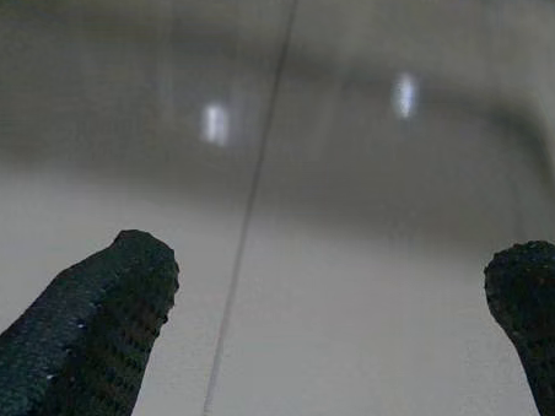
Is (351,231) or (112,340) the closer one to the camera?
(112,340)

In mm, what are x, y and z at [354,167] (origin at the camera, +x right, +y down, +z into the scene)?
(140, -74, 908)

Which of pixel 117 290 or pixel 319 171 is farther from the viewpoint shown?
pixel 319 171

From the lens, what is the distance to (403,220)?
2.826ft

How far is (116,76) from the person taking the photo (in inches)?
37.71

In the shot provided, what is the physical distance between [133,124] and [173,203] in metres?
0.18

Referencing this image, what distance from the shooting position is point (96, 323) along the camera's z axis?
70mm

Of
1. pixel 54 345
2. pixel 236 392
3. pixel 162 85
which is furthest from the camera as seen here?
pixel 162 85

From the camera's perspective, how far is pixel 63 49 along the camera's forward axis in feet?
3.21

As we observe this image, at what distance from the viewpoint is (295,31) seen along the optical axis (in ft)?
3.56

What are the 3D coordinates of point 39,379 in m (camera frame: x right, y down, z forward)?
(-0.029, 0.021, 0.060)

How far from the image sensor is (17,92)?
92.0 centimetres

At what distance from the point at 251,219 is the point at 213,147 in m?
0.16

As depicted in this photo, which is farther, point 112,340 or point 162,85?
point 162,85

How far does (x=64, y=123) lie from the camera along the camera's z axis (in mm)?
899

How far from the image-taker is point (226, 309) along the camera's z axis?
75.7 centimetres

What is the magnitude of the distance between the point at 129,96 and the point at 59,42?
0.637 feet

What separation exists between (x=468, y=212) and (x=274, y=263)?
364 mm

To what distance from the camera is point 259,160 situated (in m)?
0.90

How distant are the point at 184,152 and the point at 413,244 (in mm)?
432

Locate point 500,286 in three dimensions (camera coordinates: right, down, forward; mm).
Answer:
(44, 16, 96)

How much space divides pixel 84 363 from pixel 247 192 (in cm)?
80.1

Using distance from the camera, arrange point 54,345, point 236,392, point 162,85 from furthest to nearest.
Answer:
point 162,85
point 236,392
point 54,345
